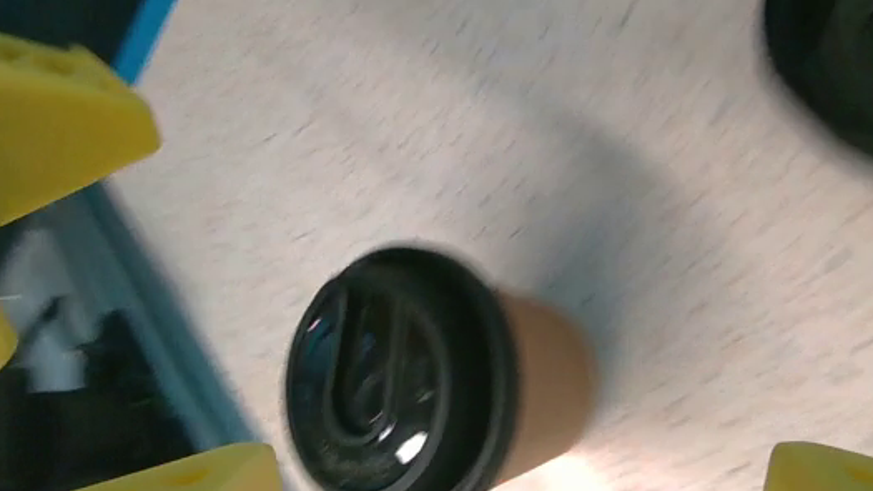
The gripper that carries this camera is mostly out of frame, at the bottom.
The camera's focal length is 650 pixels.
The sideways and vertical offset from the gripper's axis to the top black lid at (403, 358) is 3.3 cm left and 4.3 cm down.
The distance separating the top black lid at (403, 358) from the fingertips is 10.0 cm.
